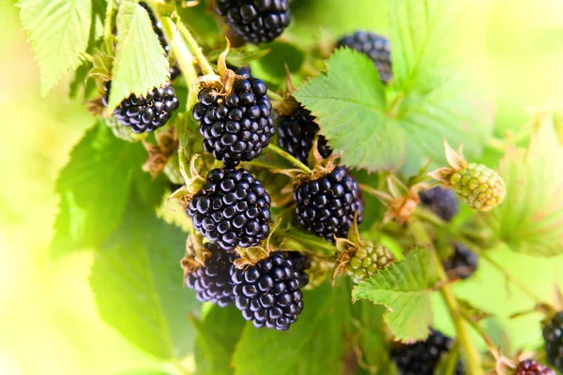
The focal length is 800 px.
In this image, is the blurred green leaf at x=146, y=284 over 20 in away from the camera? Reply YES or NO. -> NO.
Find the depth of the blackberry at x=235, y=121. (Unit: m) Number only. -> 0.199
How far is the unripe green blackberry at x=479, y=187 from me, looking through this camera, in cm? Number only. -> 22.9
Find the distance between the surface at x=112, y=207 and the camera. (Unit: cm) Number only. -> 26.2
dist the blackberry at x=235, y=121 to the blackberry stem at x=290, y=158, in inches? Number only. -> 0.9
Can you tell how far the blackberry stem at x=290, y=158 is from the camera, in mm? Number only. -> 217
